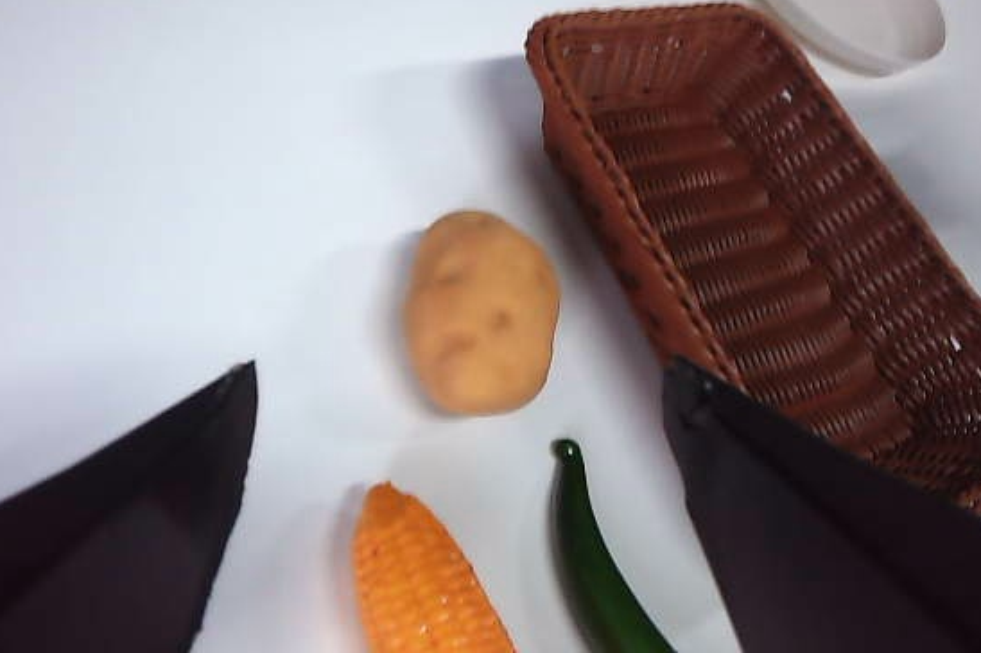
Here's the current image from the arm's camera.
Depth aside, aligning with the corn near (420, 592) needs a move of 1 cm to the left and 14 cm down.
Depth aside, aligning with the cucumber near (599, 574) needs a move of 5 cm to the right and 17 cm down.
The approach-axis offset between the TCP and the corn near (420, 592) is 10 cm.
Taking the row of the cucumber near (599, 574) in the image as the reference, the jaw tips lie above it.
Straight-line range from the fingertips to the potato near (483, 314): 18 cm.
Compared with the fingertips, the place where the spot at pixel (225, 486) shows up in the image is lower.
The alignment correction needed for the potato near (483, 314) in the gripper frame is 1 cm to the right and 7 cm down.
